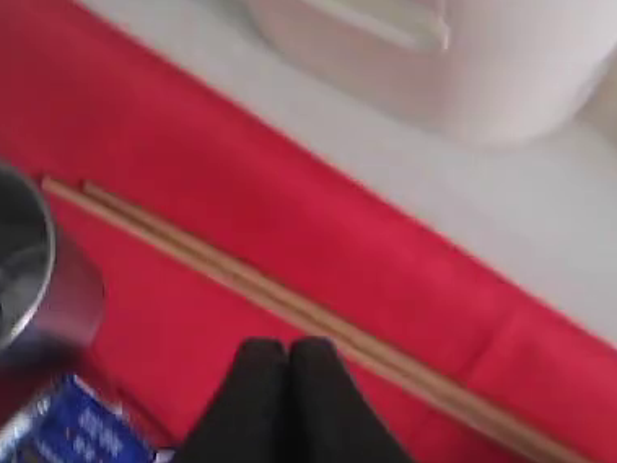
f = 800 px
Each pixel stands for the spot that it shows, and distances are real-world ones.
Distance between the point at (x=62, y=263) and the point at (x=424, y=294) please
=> ~13.6 cm.
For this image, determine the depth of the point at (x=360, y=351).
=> ~31.2 cm.
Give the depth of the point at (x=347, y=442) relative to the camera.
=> ~8.9 cm.
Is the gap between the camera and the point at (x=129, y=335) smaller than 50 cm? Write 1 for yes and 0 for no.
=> 1
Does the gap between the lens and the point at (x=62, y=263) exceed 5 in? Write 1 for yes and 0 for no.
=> 1
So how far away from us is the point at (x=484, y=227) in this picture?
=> ~32.3 cm.
